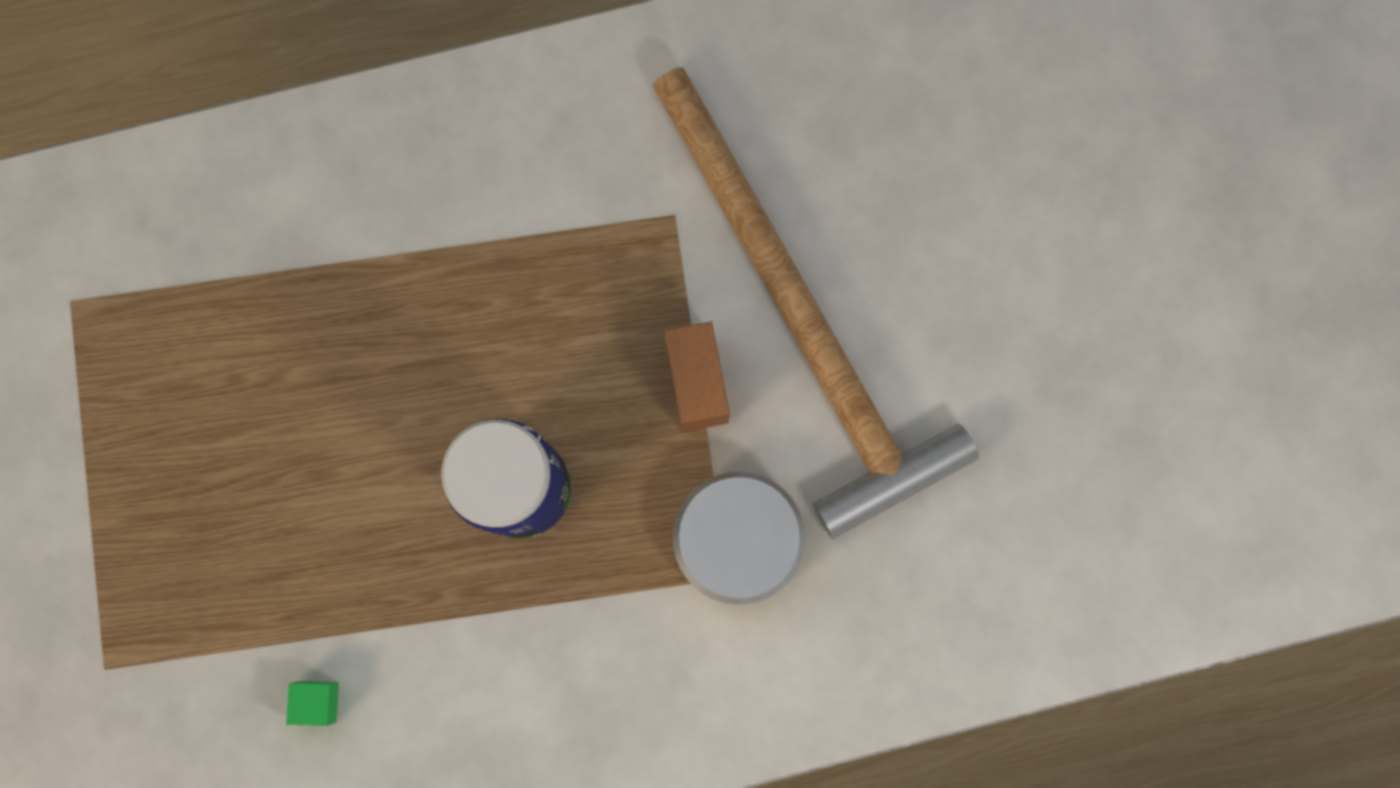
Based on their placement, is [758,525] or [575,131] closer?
[758,525]

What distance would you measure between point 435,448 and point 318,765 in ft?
0.717

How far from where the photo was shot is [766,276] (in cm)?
100.1

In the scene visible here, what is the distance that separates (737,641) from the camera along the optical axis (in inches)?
39.01

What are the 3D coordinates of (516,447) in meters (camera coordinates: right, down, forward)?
(-0.106, 0.031, 0.874)

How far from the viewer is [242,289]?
40.19 inches

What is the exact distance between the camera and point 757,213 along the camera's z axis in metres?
1.003

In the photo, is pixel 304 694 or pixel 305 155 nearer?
pixel 304 694

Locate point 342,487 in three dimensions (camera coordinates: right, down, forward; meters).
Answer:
(-0.238, 0.062, 1.004)

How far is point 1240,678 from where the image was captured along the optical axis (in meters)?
1.849

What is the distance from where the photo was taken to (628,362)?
1014 millimetres

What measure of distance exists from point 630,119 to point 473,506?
0.315m

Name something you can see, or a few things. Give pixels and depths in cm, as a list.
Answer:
- hammer (812, 332): 99.2 cm
- jar (506, 479): 87.1 cm

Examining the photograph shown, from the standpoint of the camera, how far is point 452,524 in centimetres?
100.0

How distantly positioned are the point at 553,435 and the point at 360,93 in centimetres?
27.3

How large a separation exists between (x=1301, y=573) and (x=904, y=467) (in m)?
0.274

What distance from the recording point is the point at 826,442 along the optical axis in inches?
39.67

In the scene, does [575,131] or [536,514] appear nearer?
[536,514]
